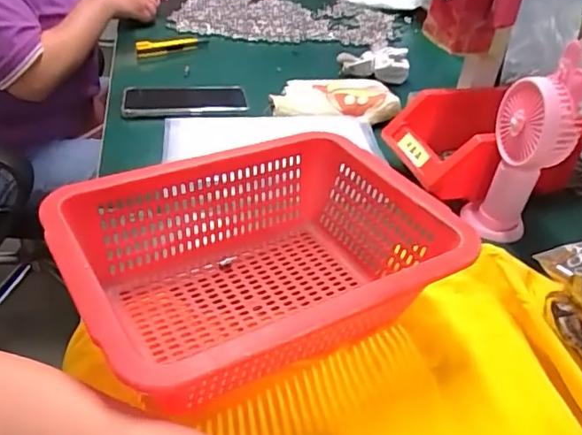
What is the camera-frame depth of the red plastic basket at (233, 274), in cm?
39.4
